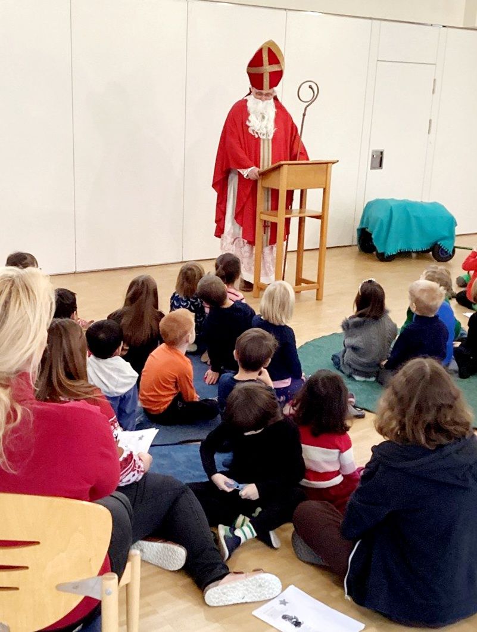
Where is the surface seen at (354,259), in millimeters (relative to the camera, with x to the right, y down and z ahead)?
(1127, -555, 7676)

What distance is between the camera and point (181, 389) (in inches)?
145

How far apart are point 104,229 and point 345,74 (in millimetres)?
2887

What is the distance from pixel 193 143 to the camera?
700 cm

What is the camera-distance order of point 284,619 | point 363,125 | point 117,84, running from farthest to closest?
point 363,125
point 117,84
point 284,619

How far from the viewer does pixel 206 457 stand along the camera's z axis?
9.24 feet

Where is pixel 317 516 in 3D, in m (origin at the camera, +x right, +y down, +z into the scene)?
(0.26, 0.67, 2.63)

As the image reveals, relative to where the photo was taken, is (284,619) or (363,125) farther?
(363,125)

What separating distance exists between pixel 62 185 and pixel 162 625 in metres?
4.68

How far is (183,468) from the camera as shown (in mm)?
3289

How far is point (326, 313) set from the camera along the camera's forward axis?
5723 mm

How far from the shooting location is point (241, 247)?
6.32 metres

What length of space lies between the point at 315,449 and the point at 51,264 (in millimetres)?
4252

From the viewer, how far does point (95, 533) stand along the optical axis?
5.09 feet

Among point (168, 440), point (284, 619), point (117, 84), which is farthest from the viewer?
point (117, 84)

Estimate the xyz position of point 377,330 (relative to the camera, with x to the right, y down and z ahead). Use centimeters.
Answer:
(77, 8, 434)

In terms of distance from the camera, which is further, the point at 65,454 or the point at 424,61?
the point at 424,61

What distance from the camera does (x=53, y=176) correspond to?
20.8 ft

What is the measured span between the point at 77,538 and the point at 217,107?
5929mm

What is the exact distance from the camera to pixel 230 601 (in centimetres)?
243

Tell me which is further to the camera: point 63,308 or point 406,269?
point 406,269

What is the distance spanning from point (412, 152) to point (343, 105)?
112cm

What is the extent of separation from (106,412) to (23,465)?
2.56 feet
